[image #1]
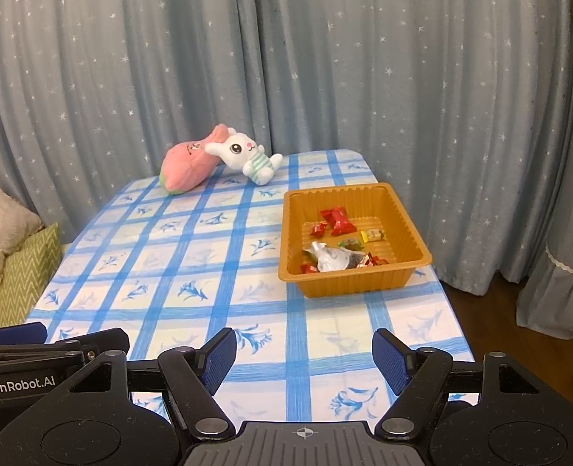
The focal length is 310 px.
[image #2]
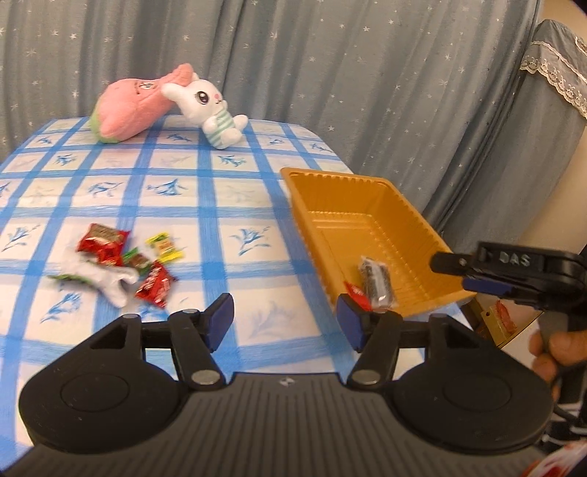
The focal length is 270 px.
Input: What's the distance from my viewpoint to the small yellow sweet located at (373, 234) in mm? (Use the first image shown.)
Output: 574
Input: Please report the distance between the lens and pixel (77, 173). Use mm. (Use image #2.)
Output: 376
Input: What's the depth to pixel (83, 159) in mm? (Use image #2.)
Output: 411
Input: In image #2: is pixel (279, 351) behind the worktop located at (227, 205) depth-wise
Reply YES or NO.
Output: NO
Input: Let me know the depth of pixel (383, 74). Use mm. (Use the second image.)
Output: 775
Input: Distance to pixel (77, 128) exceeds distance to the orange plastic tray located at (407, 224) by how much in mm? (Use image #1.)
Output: 483
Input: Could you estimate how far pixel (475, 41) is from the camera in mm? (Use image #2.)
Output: 696
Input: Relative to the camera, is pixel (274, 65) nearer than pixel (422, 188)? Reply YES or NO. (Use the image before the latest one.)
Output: YES
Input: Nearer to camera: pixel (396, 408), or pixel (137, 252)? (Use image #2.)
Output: pixel (396, 408)
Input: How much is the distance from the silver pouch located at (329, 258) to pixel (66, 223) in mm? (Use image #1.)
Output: 1303
